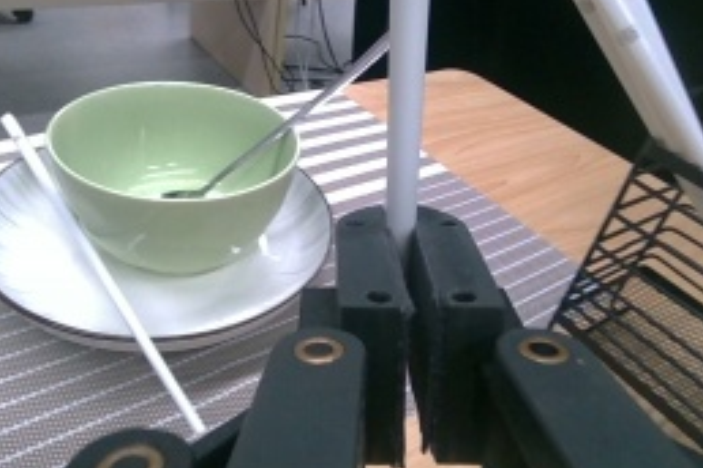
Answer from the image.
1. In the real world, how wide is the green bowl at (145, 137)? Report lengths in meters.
Close to 0.102 meters.
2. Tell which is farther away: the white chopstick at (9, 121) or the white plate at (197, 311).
That would be the white chopstick.
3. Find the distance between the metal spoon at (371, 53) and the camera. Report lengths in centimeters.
I'd estimate 31.1 centimeters.
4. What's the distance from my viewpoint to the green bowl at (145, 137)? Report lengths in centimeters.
The camera is 33.5 centimeters from the green bowl at (145, 137).
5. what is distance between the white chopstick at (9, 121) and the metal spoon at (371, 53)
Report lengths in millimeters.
It comes to 210 millimeters.
